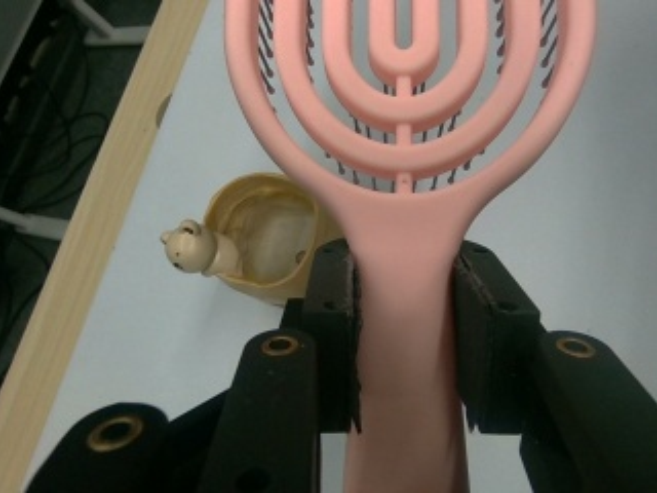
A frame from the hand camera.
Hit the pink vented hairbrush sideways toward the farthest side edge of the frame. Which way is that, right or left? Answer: left
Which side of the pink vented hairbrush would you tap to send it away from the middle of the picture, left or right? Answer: left
